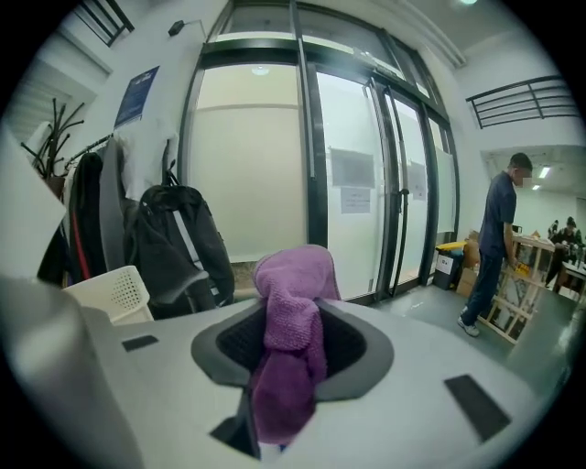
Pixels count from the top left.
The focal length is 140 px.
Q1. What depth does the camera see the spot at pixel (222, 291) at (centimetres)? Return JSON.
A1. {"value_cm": 47.8}

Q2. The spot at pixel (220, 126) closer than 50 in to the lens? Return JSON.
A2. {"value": true}

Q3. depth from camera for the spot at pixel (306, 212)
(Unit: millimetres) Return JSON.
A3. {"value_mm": 1008}

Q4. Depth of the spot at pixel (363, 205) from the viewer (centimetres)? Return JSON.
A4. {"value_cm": 109.4}

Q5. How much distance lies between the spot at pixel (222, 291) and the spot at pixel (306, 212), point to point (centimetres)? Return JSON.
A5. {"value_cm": 75.1}

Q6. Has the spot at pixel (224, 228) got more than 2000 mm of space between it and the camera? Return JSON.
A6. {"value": false}

